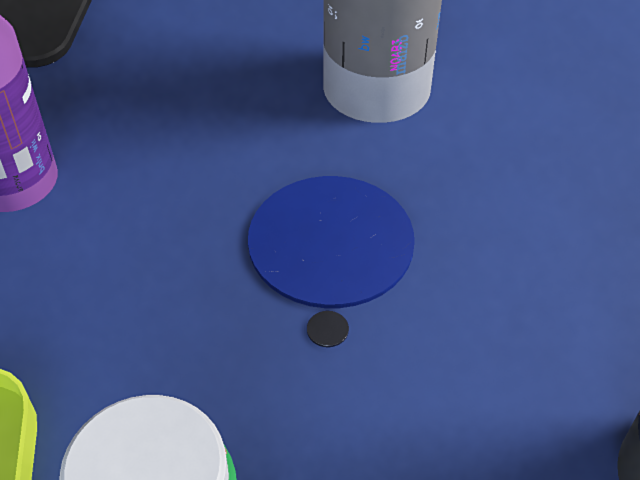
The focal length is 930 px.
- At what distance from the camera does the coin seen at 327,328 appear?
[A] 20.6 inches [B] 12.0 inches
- A
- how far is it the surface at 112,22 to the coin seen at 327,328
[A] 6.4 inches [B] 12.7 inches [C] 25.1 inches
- B
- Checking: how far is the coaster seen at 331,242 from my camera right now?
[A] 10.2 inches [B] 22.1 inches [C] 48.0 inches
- B
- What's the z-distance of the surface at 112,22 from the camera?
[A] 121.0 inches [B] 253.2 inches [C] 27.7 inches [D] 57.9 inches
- C
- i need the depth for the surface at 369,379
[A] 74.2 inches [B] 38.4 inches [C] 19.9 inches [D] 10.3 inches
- C
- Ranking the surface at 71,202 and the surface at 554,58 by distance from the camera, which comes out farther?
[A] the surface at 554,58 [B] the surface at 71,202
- A
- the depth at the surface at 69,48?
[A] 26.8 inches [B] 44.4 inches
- A
